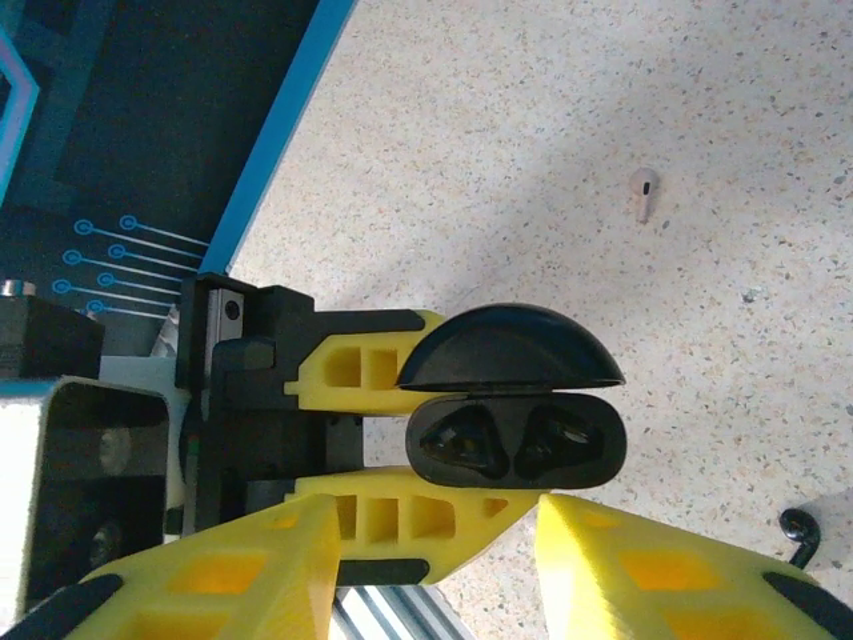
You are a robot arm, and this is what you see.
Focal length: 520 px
How far does the camera sit from the charging case at x=519, y=447, in cm? -> 11.3 centimetres or so.
Does pointing the jaws straight at the lid at x=509, y=344 require an upward or a downward shift in the gripper camera image? -> The answer is up.
How should I move, left or right, to get my gripper in line with the charging case at x=519, y=447? -> Hmm, right.
Along the approach vector, what's the offset from the TCP to the small white bud at x=643, y=196, in cm? -> Looks like 25.5 centimetres.
I need to line up with the small white bud at x=643, y=196. How far sideways, in cm? -> About 13.0 centimetres right.
Please report the left/right offset of the lid at x=509, y=344 from the gripper. In cm, please. -> About 1.4 centimetres right.
